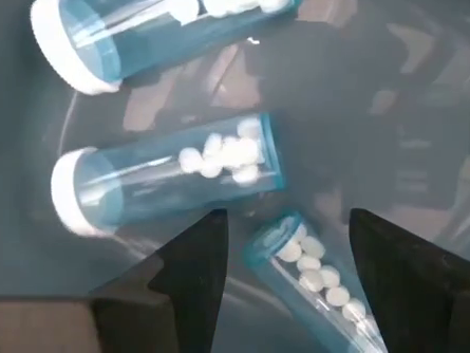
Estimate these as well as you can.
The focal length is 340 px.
<question>Quick check: width of the small bottle @ x=119, y=185?</question>
<answer>2.1 cm</answer>
<question>the depth at the blue bottle @ x=131, y=24?</question>
<answer>8.8 cm</answer>
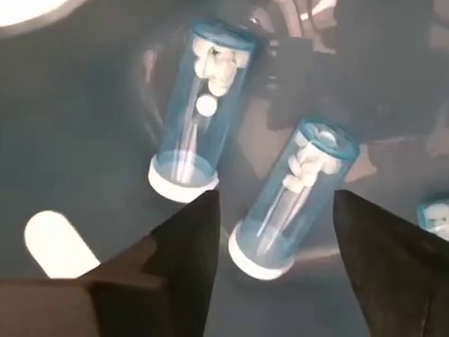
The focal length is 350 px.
<question>the depth at the small bottle @ x=216, y=57?</question>
<answer>12.0 cm</answer>
